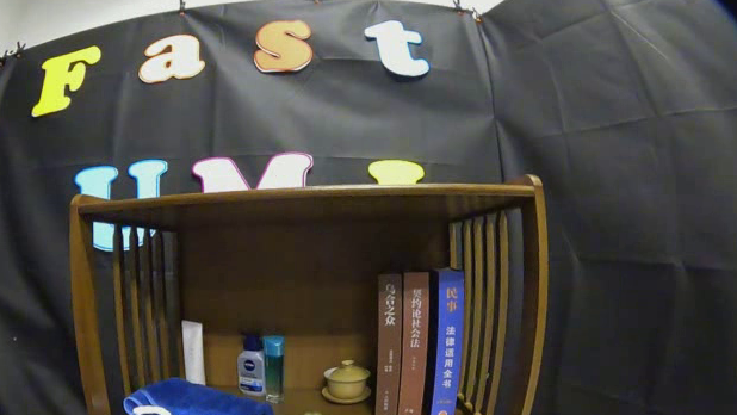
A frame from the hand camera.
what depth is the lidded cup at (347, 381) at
59.9 centimeters
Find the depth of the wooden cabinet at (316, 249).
73.6 centimeters
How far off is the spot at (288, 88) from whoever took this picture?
122.2 centimeters
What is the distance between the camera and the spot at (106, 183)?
104.4 centimeters
